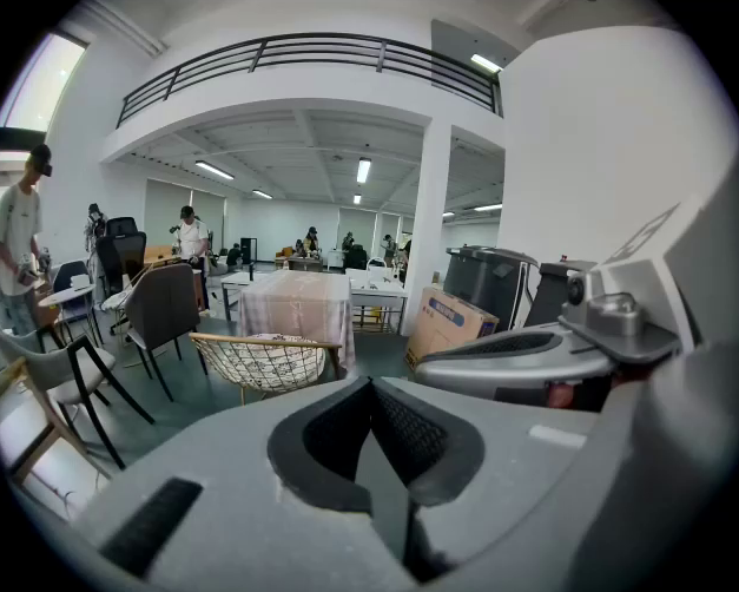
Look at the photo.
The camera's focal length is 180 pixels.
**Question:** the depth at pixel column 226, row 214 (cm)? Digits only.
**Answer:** 425.3

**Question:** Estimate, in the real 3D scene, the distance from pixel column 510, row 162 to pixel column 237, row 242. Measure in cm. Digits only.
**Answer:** 696.5

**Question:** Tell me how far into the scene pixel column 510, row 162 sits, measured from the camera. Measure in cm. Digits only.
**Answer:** 135.2

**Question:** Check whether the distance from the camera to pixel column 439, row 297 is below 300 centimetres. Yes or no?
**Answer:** Yes.

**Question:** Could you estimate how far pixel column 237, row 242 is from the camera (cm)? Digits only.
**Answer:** 498.0

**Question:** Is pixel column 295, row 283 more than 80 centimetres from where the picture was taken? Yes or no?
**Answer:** Yes.

